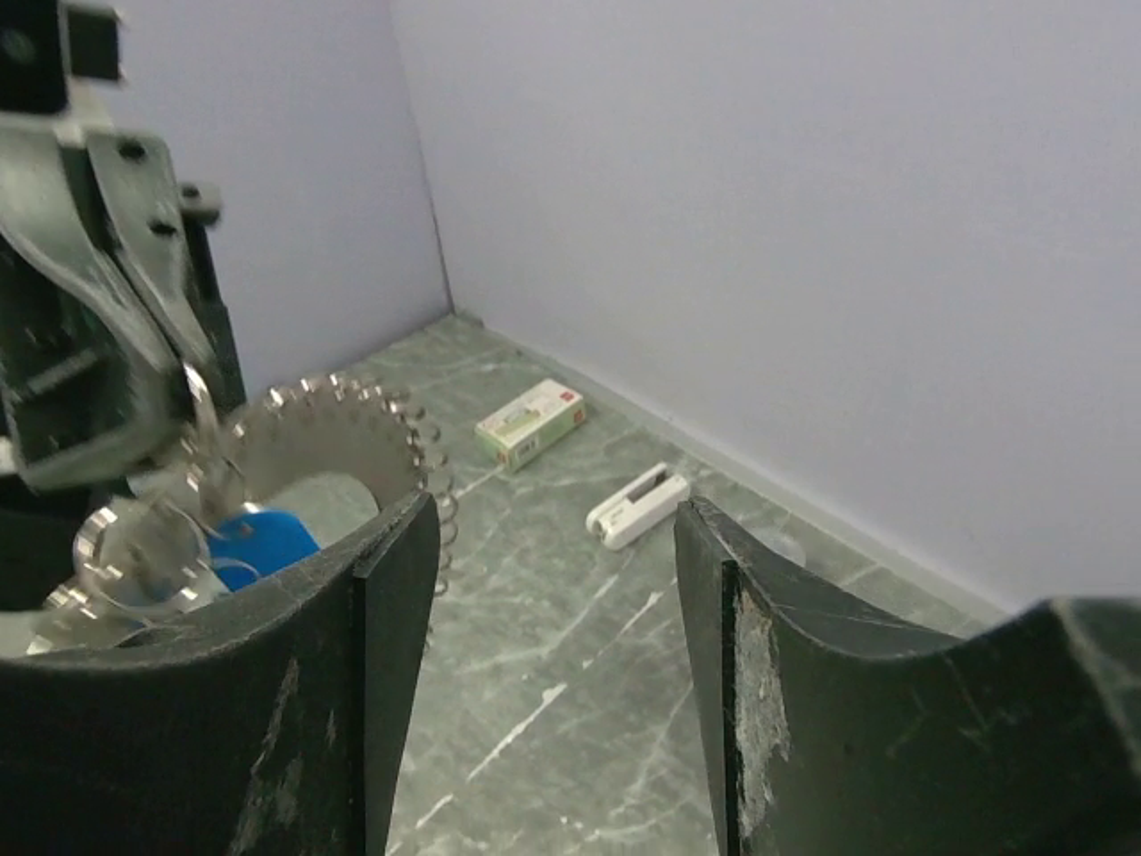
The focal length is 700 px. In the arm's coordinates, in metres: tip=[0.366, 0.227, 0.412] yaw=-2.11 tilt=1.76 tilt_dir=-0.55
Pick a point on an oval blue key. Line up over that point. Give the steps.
Oval blue key: pixel (262, 543)
Where the gripper would land: below the picture
Gap right in the picture ≈ -0.067 m
Gap up in the picture ≈ -0.004 m
Picture right, in the arm's axes = (cos(yaw), sin(yaw)) = (cos(-2.11), sin(-2.11)) = (-0.513, -0.858)
Picture up, in the arm's axes = (-sin(yaw), cos(yaw)) = (0.858, -0.513)
Move = gap right × picture right + gap up × picture up = -0.067 × (-0.513, -0.858) + (-0.004) × (0.858, -0.513) = (0.031, 0.060) m
Goal = tip + move = (0.366, 0.227) + (0.031, 0.060) = (0.397, 0.287) m
Distance to move = √(0.031² + 0.060²) = 0.068 m
Lined up to begin with (within 0.02 m)? 0.068 ≥ 0.02, so no
